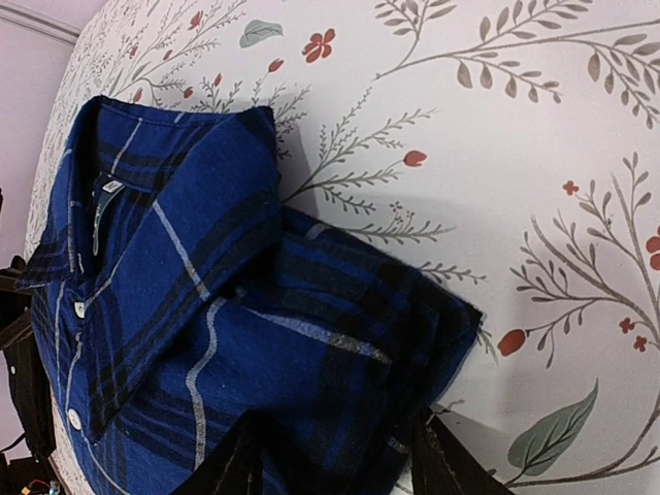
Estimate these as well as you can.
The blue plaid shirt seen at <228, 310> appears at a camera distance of 9.6 centimeters.
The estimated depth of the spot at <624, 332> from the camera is 6.7 centimeters.
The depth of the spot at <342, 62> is 12.3 centimeters.
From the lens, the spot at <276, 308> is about 9.6 centimeters away.
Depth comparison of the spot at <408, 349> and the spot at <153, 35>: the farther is the spot at <153, 35>.
